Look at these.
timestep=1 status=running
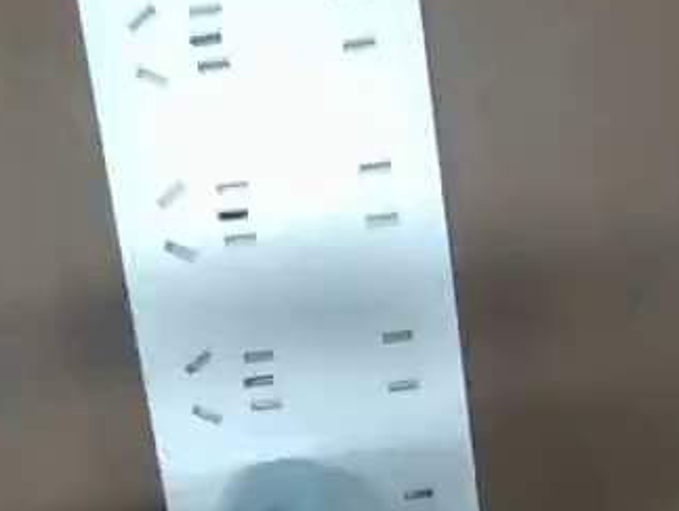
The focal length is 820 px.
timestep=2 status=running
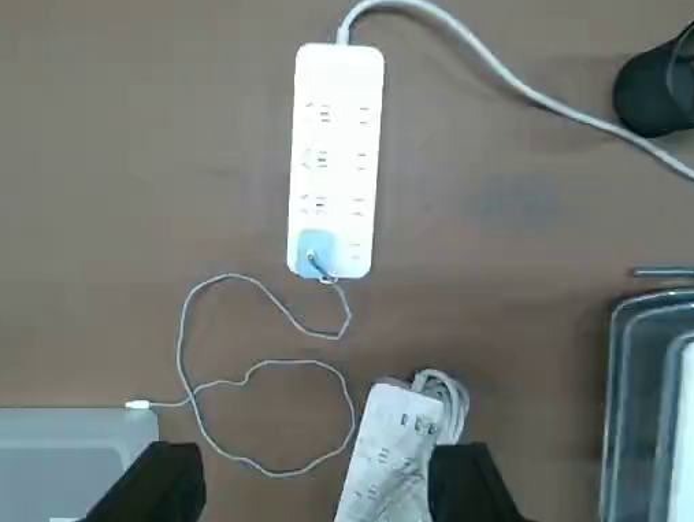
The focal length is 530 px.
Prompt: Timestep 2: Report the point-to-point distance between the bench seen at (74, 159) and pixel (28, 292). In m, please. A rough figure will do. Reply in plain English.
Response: Best guess: 0.14 meters.

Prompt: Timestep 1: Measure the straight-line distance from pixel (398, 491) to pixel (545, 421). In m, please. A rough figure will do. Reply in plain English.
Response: I'd say 0.05 meters.

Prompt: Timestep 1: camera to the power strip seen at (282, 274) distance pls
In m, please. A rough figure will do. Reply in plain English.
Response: About 0.20 meters.

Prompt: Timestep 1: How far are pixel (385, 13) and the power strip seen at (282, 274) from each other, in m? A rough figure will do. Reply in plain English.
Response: roughly 0.07 meters

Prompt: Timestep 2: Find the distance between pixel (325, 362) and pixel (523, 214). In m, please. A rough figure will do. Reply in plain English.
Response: Somewhere around 0.25 meters.

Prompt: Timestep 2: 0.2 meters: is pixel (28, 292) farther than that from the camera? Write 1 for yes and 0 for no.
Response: 1

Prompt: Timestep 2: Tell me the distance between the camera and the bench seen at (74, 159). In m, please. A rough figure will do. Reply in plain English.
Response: I'd say 0.52 meters.

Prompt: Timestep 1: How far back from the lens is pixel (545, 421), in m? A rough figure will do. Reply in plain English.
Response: Pixel (545, 421) sits about 0.23 meters away.

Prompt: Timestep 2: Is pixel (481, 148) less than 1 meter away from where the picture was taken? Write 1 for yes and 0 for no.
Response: 1

